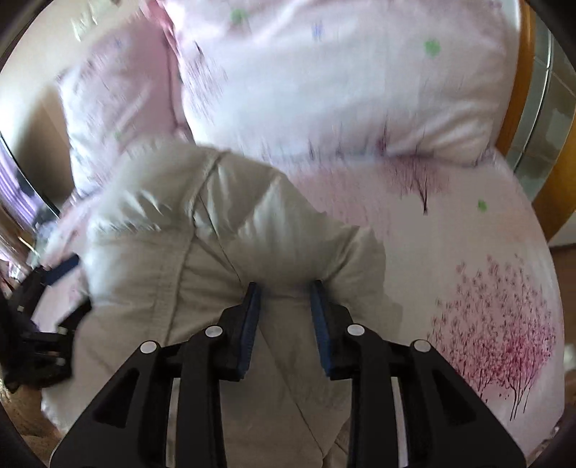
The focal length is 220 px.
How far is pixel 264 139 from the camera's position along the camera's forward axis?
29.9 cm

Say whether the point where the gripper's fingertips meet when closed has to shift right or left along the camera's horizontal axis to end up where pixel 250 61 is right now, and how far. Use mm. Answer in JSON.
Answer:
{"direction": "left", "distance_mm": 48}

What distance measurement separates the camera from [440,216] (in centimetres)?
23.6

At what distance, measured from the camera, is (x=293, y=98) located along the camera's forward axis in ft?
0.793

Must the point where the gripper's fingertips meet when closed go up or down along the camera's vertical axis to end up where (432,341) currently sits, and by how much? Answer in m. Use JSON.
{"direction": "down", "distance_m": 0.071}

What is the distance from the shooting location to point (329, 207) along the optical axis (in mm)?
261

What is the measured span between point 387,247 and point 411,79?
203 mm

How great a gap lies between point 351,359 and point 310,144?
0.278m

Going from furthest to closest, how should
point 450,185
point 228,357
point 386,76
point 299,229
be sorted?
1. point 450,185
2. point 386,76
3. point 299,229
4. point 228,357

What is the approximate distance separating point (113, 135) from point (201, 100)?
0.225 m

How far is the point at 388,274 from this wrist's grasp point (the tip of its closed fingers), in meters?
0.131

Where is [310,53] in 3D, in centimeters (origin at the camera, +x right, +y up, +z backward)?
(2.6, 20.6, -19.2)

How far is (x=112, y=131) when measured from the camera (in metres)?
0.305

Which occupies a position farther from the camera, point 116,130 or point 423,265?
point 116,130

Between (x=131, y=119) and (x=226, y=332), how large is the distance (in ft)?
1.462

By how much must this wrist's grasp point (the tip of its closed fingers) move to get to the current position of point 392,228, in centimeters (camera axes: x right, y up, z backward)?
(12.2, 4.0, -10.8)

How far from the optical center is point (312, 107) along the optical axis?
0.245 metres

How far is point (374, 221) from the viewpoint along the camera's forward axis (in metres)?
0.244

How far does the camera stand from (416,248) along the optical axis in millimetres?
220

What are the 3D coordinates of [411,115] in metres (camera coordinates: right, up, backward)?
(0.157, 0.147, -0.219)

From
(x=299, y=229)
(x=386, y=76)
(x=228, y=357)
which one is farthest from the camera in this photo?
(x=386, y=76)

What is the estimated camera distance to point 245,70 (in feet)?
0.749

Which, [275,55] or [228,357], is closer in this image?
[228,357]

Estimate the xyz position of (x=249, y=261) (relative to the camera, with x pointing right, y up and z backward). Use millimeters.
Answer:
(-23, -18, -132)

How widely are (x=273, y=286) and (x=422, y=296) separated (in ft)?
0.534

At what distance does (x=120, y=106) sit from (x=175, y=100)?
0.121 metres
